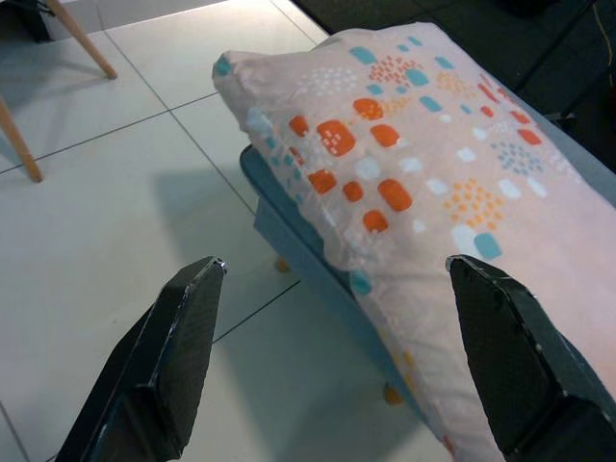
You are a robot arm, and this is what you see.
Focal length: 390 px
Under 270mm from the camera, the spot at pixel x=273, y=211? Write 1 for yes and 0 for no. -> 0
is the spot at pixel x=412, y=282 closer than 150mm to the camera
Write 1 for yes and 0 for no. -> 0
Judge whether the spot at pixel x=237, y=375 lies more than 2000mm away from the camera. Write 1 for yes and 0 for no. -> 0
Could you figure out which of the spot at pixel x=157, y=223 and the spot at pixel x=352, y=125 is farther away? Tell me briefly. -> the spot at pixel x=157, y=223
